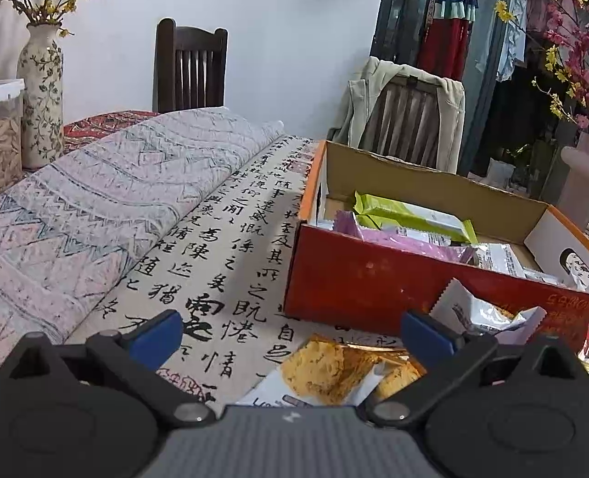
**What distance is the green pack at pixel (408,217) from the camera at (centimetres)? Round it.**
It's about 37 centimetres away.

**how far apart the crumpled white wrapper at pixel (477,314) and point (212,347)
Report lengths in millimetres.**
That's roughly 160 millimetres.

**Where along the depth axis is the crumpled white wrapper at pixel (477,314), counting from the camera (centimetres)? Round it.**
Somewhere near 18 centimetres.

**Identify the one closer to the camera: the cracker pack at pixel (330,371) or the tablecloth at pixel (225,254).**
The cracker pack, it seems.

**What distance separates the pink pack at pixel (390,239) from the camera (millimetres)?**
Its depth is about 198 millimetres.

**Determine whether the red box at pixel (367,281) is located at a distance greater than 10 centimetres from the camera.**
Yes.

